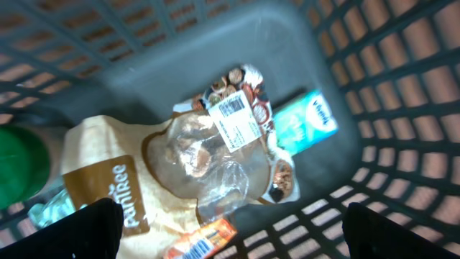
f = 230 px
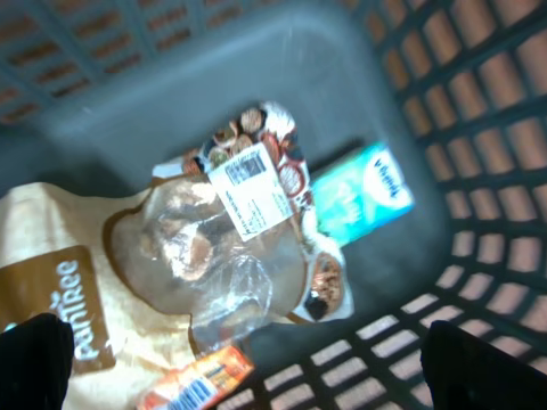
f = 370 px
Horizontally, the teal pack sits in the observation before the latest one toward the right.
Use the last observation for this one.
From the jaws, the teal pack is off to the right as seen in the photo.
